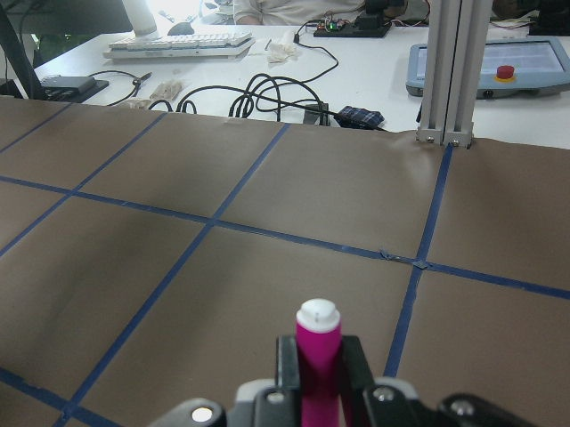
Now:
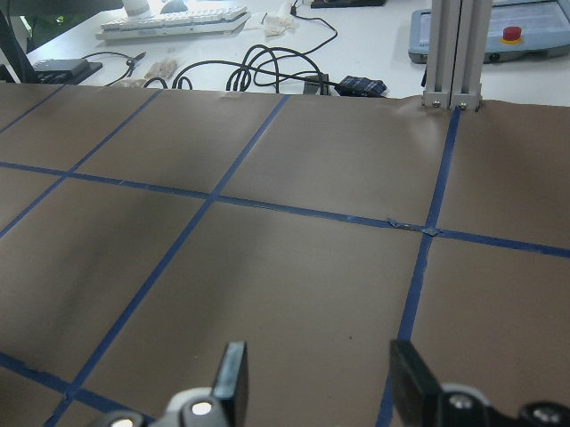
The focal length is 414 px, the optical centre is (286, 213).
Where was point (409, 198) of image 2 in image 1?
[401, 231]
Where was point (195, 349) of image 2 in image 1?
[190, 371]
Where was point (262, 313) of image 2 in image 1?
[256, 339]
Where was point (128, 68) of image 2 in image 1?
[134, 87]
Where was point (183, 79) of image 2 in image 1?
[188, 103]
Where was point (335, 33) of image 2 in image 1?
[336, 62]
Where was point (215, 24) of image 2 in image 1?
[221, 48]
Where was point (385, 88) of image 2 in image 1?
[382, 119]
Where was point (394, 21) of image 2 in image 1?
[393, 54]
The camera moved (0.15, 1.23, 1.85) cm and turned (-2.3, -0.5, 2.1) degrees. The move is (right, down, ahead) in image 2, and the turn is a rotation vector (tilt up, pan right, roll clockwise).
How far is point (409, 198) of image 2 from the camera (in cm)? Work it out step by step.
In image 1: (401, 231)
Lens distortion: small
With the camera's turn undone = (401, 231) rotated by (2.3, 0.5, -2.1) degrees = (405, 210)
Disparity in y = 210 − 198 = 12 px
Pixels from centre = 210 − 213 = -3 px
Depth = (focal length × move down − pixels from centre × move ahead) ÷ disparity = (414 × 1.23 − (-3) × 1.85) ÷ 12 = (509.22 − (-5.55)) ÷ 12 = 514.77 ÷ 12 = 42.9 cm
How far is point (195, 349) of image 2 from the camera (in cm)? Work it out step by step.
In image 1: (190, 371)
Lens distortion: small
With the camera's turn undone = (190, 371) rotated by (2.3, 0.5, -2.1) degrees = (201, 355)
Disparity in x = 201 − 195 = 6 px, too small to triangulate
Estimated depth ≈ 35.0 cm
